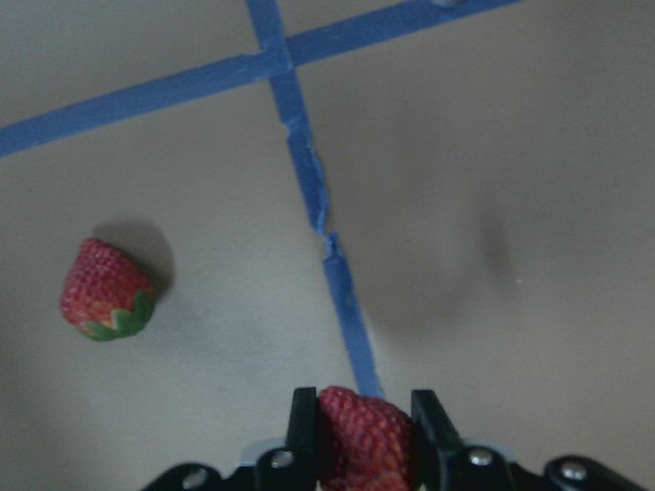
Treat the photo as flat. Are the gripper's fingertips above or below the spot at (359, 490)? above
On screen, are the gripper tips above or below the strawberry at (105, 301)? below
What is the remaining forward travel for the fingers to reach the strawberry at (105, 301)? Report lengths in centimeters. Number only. 0.7
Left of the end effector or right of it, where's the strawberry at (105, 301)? left
